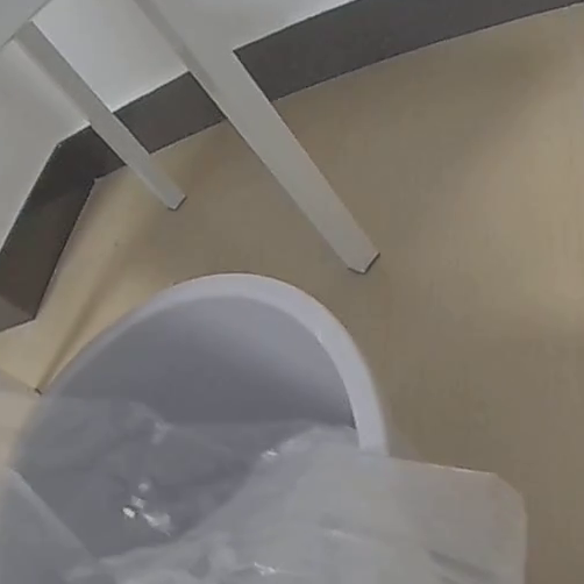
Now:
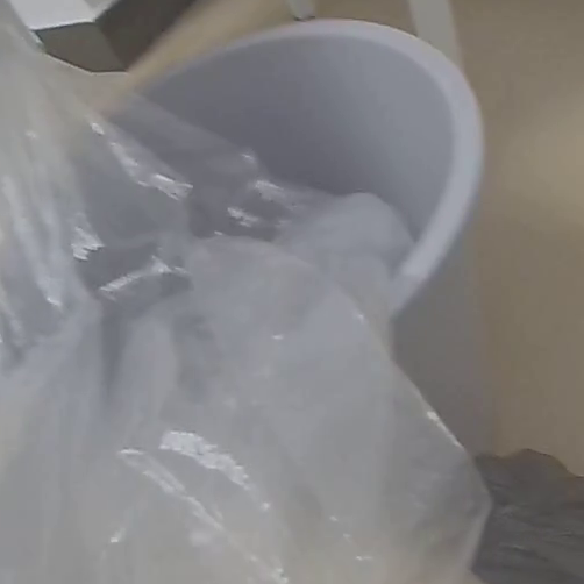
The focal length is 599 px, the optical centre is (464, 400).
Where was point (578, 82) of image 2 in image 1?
[456, 173]
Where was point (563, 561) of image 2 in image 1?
out of view
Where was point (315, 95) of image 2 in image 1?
[202, 353]
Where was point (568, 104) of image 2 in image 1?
[455, 201]
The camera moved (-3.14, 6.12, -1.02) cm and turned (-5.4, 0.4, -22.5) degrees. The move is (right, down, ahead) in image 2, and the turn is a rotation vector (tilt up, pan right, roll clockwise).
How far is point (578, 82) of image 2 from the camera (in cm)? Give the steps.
Match in image 1: (456, 173)
Lens distortion: too large to triangulate
Depth ≈ 57.3 cm
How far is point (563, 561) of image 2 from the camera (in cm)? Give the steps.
Match in image 1: out of view, so can't triangulate
Depth ≈ 26.7 cm
